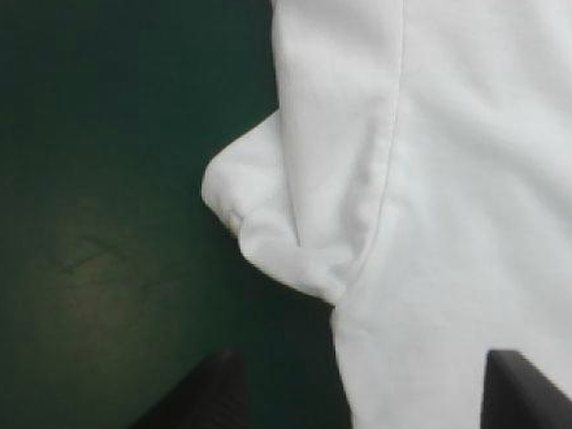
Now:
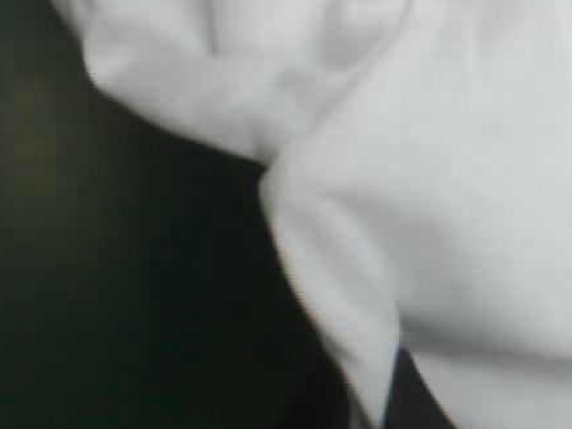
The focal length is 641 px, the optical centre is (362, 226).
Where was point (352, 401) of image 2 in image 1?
on the gripper
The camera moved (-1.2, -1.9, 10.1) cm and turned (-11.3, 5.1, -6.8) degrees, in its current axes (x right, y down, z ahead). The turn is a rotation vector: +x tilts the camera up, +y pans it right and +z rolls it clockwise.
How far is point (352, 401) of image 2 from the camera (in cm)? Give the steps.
Match in image 1: it moves with the camera, so can't triangulate
Depth by eye ≈ 9.7 cm
